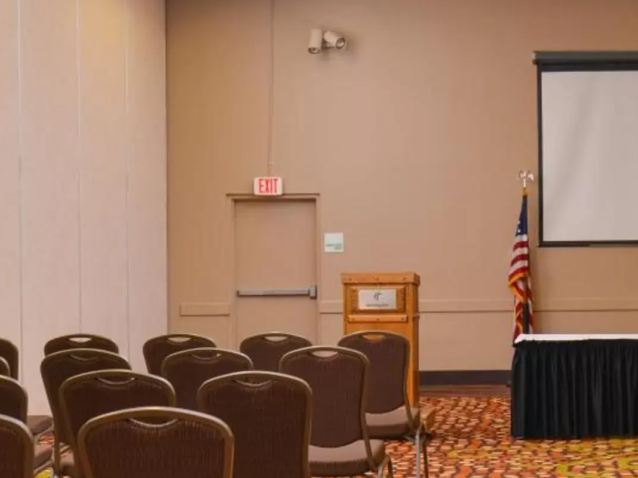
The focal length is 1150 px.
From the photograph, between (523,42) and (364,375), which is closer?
(364,375)

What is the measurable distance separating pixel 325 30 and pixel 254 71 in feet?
2.93

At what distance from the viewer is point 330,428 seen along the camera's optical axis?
5.59 m

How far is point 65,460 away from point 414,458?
2.19 m

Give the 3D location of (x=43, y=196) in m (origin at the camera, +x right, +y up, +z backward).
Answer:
(-2.19, 0.35, -10.00)

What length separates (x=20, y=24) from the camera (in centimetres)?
966

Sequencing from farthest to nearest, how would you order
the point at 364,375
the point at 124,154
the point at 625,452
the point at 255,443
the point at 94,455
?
the point at 124,154, the point at 625,452, the point at 364,375, the point at 255,443, the point at 94,455

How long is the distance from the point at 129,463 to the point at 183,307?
9.57 m

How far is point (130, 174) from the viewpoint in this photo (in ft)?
39.1

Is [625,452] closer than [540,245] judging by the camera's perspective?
Yes

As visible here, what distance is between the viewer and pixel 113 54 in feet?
37.6

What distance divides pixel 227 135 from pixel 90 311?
277 cm

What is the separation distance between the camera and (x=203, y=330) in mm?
13041

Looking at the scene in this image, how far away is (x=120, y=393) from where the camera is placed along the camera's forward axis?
15.3ft

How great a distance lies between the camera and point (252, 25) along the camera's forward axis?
1272 cm

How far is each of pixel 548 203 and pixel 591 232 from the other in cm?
56

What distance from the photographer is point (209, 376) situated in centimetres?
555

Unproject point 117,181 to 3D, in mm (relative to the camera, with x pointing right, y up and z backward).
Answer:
(-1872, 561, -11580)

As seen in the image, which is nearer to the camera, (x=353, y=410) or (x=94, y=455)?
(x=94, y=455)

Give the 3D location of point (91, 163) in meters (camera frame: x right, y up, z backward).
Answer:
(-1.99, 0.69, -10.95)

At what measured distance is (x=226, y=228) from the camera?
42.2 feet

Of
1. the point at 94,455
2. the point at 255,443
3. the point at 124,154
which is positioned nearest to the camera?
the point at 94,455

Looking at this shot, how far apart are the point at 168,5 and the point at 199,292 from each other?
312cm
